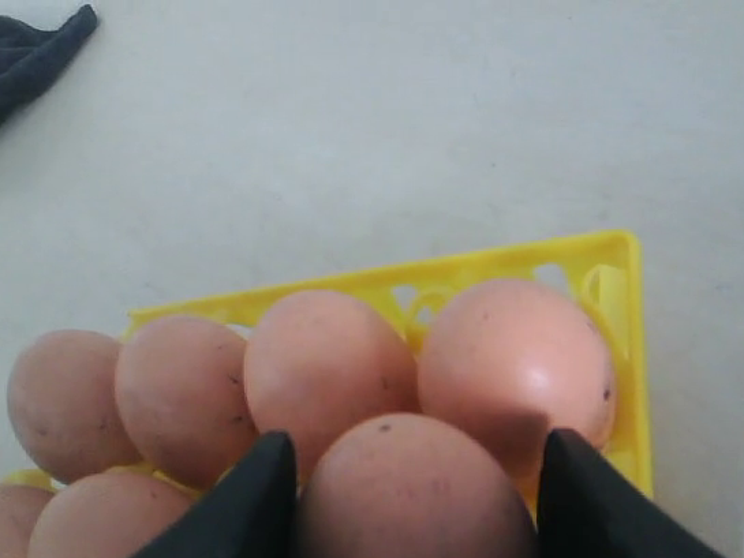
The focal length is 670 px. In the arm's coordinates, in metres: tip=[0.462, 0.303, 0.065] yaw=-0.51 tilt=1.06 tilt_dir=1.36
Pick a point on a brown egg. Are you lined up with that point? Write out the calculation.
Brown egg: pixel (414, 547)
Where the gripper would land if lowered straight down: (420, 478)
Gap right in the picture ≈ 0.009 m
Gap up in the picture ≈ -0.019 m
Picture right, in the arm's axes = (cos(yaw), sin(yaw)) = (cos(-0.51), sin(-0.51)) = (0.873, -0.488)
Picture up, in the arm's axes = (-sin(yaw), cos(yaw)) = (0.488, 0.873)
Move = gap right × picture right + gap up × picture up = 0.009 × (0.873, -0.488) + (-0.019) × (0.488, 0.873) = (-0.001, -0.021) m
New position = tip + move = (0.462, 0.303) + (-0.001, -0.021) = (0.461, 0.282) m
Distance to move = √((-0.001)² + (-0.021)²) = 0.021 m
Lined up (within 0.02 m)? 0.021 ≥ 0.02, so no
